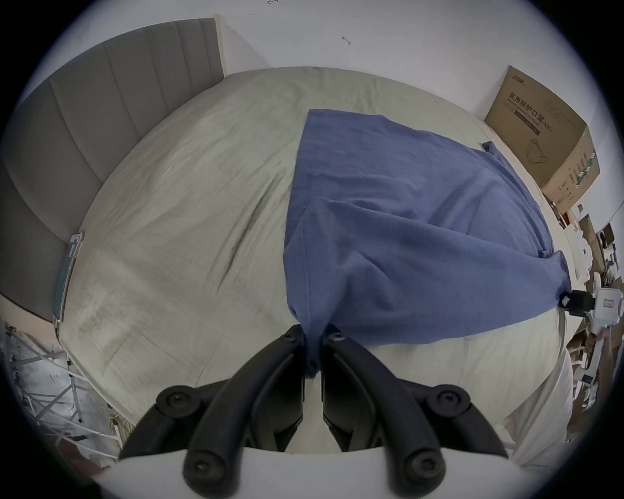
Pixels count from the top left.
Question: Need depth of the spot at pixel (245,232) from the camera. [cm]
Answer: ~16.1 cm

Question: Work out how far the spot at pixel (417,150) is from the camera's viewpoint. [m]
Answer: ~0.246 m

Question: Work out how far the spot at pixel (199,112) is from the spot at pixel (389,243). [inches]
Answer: ~19.5 in

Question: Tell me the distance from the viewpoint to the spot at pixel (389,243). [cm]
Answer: ~16.7 cm

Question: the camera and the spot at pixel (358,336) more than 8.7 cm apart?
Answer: yes

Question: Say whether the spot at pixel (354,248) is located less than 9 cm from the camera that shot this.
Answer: no

